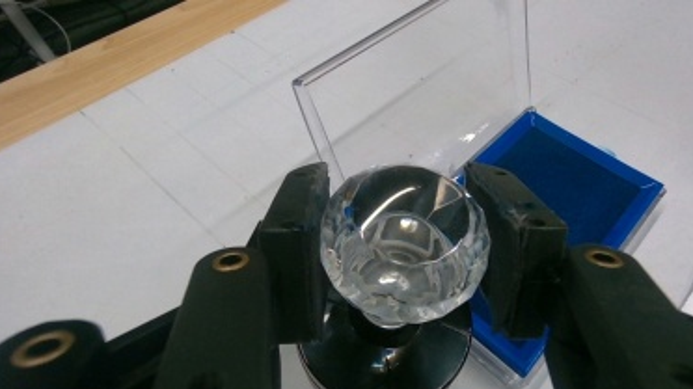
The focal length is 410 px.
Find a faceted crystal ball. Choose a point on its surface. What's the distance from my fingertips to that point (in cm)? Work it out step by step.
Where the fingertips would meet: pixel (394, 206), depth: about 10.8 cm
Faceted crystal ball: pixel (382, 276), depth: about 8.3 cm
Forward = object depth - fingertip depth = 8.3 - 10.8 = -2.5 cm
Right of the fingertips: about -0.3 cm
Down from the fingertips: about 1.5 cm
Distance = sqrt(forward^2 + right^2 + down^2) = sqrt((-2.5)^2 + (-0.3)^2 + 1.5^2) = 2.9 cm
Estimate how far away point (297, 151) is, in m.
0.24
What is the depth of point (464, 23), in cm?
20.0
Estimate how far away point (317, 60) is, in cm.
28.9
